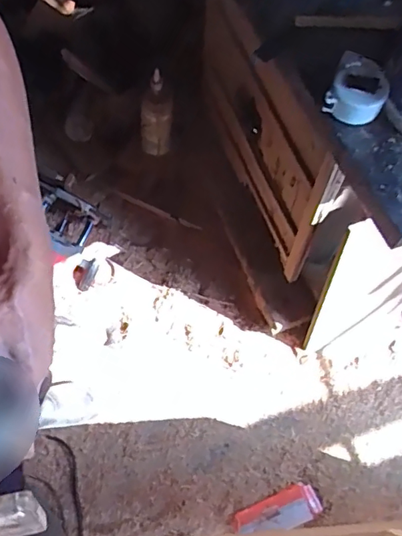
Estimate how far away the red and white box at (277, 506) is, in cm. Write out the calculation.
Edges: (234, 532), (315, 491)
Physical span ≈ 20.9 cm
Apparent span = √((315 - 234)² + (532 - 491)²) = 91 px
Focal length ≈ 510 px
Depth = focal length × physical span / apparent span = 510 × 20.9 / 91 = 117.1 cm
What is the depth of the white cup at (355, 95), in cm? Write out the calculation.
Edges: (372, 60), (344, 123)
Physical span ≈ 7.5 cm
Apparent span = √((372 - 344)² + (123 - 60)²) = 69 px
Depth = focal length × physical span / apparent span = 510 × 7.5 / 69 = 55.4 cm
